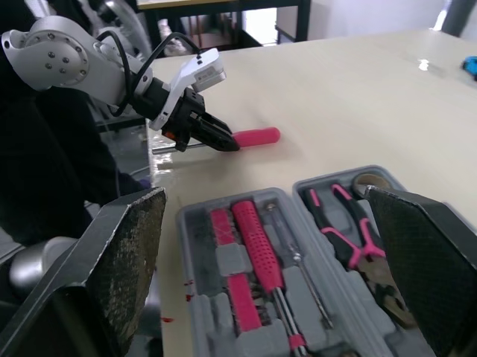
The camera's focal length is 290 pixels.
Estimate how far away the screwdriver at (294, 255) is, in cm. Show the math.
Actual span ≈ 12.9 cm
Endpoints: (269, 204), (331, 328)
Span in pixels = √((331 - 269)² + (328 - 204)²) = 139 px
Depth = focal length · actual span / span in pixels = 290 · 12.9 / 139 = 26.9 cm
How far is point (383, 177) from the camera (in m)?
0.330
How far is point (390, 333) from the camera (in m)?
0.211
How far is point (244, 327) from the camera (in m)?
0.212
